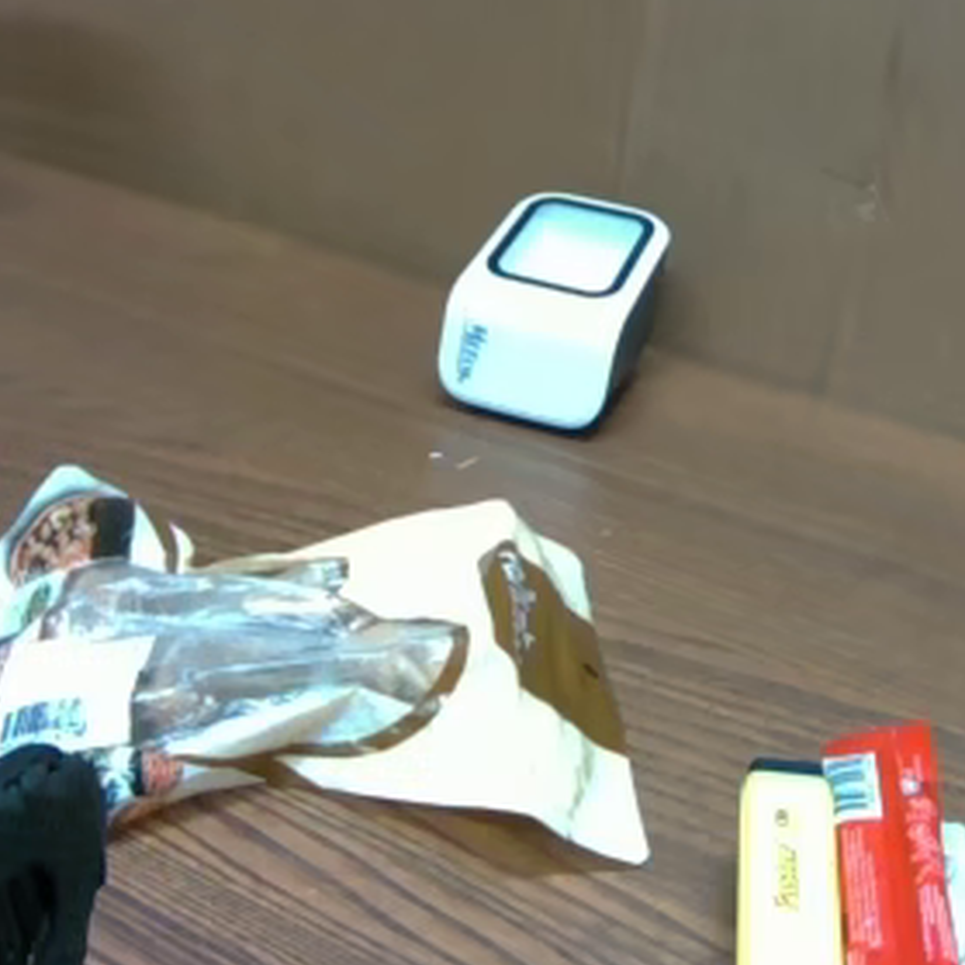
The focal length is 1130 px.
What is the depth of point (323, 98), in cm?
74.7
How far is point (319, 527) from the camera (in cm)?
46.1
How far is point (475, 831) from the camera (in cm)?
32.8
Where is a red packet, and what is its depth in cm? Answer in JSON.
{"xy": [880, 762], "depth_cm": 32.8}
